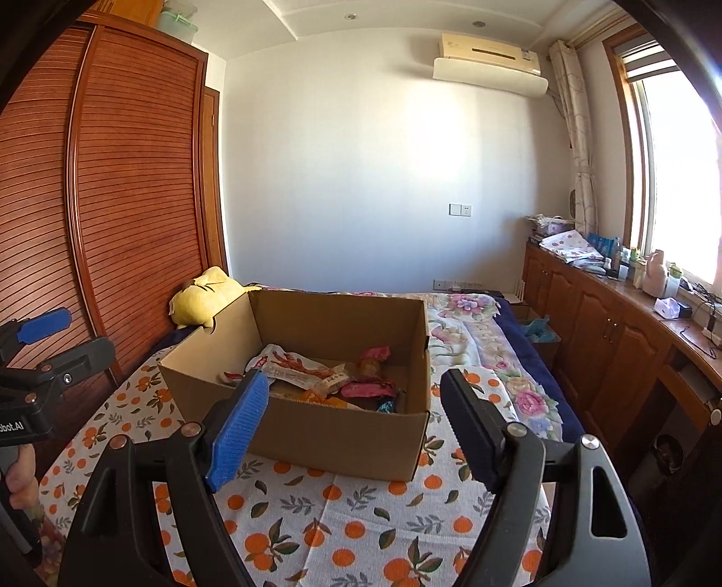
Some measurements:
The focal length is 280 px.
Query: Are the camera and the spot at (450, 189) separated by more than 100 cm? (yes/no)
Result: Yes.
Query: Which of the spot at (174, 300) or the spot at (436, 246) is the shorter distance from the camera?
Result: The spot at (174, 300).
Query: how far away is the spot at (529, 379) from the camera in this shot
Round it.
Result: Roughly 75 cm.
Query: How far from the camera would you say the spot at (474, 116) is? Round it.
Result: Roughly 152 cm.
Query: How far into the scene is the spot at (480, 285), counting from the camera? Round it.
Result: Roughly 201 cm.
